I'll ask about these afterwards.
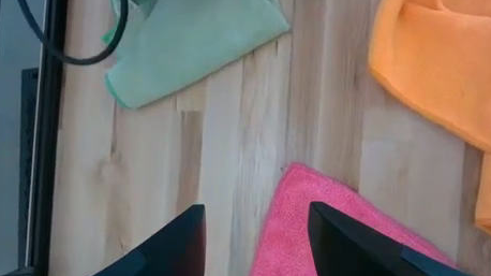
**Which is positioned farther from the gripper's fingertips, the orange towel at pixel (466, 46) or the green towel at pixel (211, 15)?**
the green towel

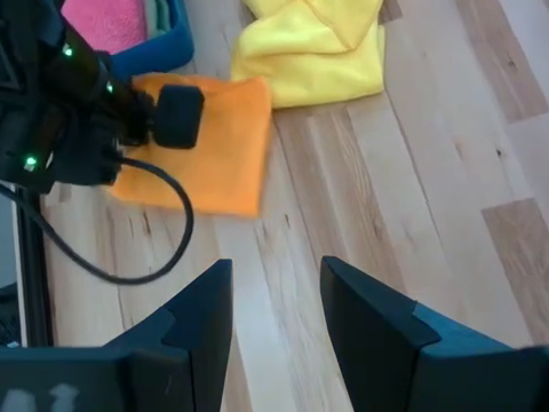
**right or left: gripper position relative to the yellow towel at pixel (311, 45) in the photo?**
left

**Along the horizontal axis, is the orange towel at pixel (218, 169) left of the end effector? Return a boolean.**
true

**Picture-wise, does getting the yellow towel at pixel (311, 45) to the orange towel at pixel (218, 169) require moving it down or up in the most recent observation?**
down

